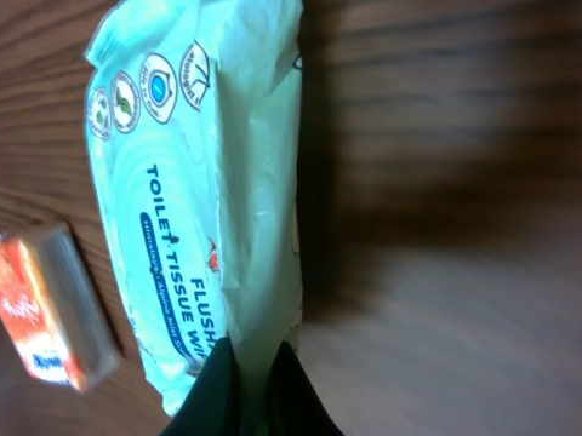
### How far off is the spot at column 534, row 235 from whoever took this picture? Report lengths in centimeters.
9.2 cm.

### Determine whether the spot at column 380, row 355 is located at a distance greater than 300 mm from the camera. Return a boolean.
False

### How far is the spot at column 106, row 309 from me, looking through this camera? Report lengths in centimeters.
18.4 cm.

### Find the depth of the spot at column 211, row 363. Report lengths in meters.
0.077 m.

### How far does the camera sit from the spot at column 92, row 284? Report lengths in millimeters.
182 mm.

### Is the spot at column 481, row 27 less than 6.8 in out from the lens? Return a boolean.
True

